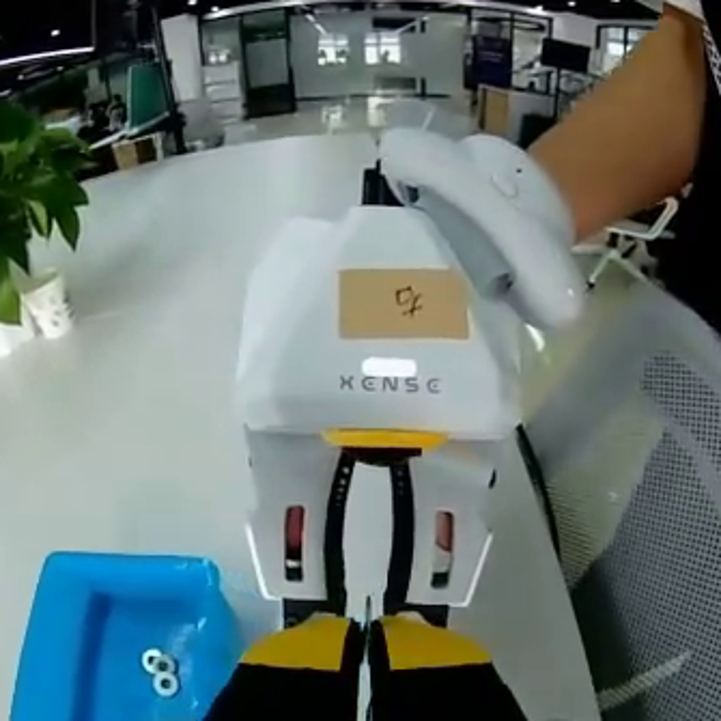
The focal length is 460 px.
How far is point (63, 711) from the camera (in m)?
0.189
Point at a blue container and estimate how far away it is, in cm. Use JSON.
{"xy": [87, 702], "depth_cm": 20.3}
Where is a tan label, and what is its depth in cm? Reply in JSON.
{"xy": [384, 302], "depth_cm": 8.7}
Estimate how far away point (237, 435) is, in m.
0.368
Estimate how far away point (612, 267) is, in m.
2.095
